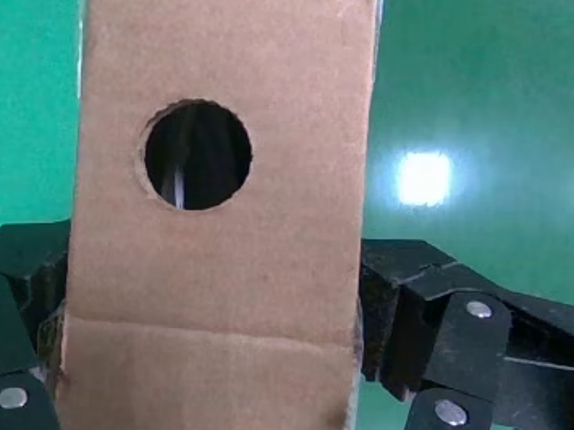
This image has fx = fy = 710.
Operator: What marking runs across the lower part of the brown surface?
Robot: A roughly horizontal crease line runs across it.
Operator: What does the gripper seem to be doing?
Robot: Gripping a cardboard piece or box
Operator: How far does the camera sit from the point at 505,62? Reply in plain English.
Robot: Roughly 75.1 centimeters.
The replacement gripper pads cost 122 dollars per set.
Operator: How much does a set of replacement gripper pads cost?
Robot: A set costs 122 dollars.
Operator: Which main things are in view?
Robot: Cardboard with a hole, black gripper fingers, green surface
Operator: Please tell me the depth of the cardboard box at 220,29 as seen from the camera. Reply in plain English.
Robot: Close to 11.5 centimeters.
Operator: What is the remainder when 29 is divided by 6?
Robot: The remainder is 5
